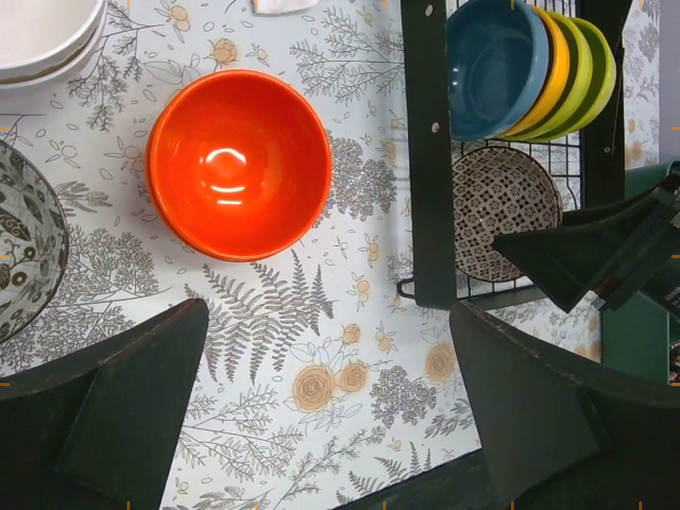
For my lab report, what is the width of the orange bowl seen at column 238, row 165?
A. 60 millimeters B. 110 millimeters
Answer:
B
